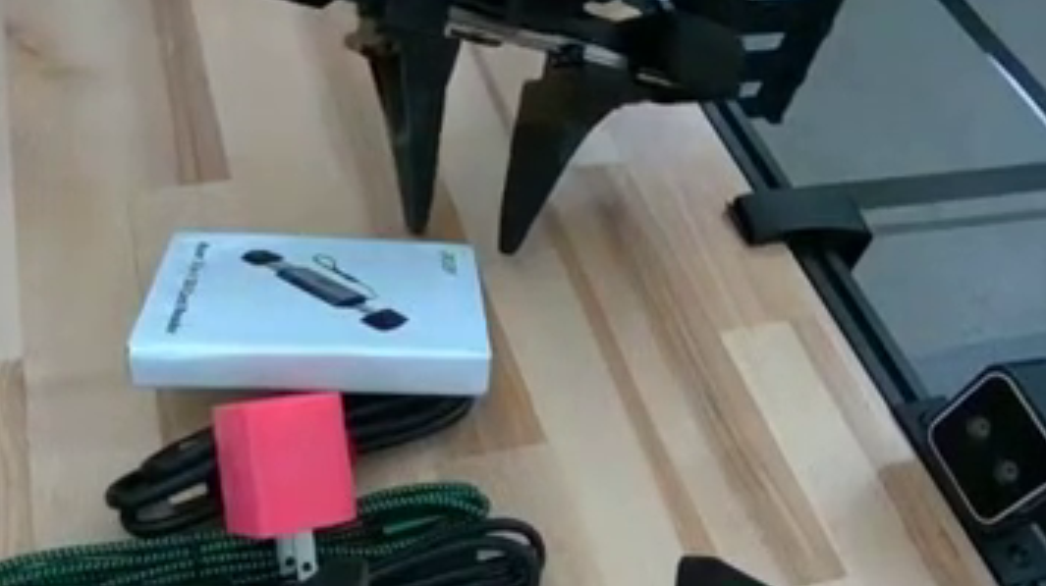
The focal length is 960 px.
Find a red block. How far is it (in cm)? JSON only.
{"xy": [284, 460], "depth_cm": 27.2}
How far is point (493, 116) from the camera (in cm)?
44.9
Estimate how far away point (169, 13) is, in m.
0.46
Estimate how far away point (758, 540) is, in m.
0.34
